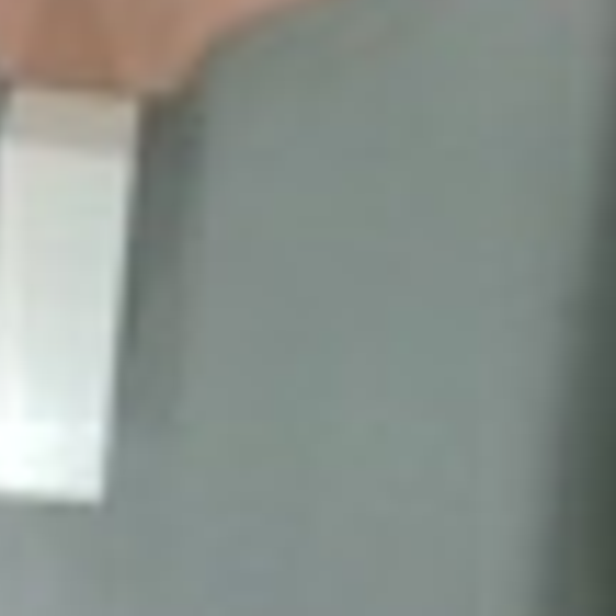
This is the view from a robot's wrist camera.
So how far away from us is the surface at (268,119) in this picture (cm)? About 29.4 cm.
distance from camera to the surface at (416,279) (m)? About 0.305 m.
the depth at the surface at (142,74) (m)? About 0.270 m.
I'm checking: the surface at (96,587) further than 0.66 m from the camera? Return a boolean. False
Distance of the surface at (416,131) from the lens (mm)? About 295 mm.
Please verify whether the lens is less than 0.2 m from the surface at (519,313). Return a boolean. False
